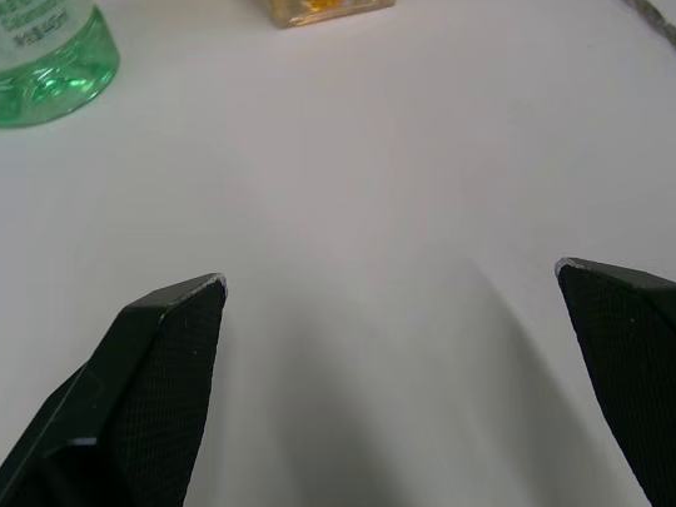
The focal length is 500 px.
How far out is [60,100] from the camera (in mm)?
175

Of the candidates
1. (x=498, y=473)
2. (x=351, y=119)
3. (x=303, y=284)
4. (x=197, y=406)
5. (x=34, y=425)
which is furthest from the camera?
(x=351, y=119)

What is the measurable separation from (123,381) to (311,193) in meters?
0.104

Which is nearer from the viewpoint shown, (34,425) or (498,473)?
(34,425)

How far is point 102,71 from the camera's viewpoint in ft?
0.613

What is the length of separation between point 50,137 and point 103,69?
0.108 feet

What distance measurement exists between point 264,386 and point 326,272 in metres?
0.036

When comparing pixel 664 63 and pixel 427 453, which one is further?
pixel 664 63

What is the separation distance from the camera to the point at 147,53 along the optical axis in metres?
0.212

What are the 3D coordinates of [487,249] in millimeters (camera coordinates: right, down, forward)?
(43, -1, 142)

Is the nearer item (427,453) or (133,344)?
(133,344)

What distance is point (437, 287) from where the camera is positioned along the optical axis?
0.137m

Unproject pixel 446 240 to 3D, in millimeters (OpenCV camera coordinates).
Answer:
(32, -4, 145)

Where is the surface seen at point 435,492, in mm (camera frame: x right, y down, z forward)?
(21, 52, 109)

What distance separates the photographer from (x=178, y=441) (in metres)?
0.074

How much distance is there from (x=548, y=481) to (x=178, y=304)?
8.6 cm

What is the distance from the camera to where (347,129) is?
6.94 inches

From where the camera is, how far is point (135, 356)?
66mm

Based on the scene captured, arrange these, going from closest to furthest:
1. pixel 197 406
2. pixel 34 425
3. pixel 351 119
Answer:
pixel 34 425 < pixel 197 406 < pixel 351 119

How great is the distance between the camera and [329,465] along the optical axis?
0.372ft

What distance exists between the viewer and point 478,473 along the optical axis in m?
0.110

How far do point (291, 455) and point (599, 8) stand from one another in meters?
0.218
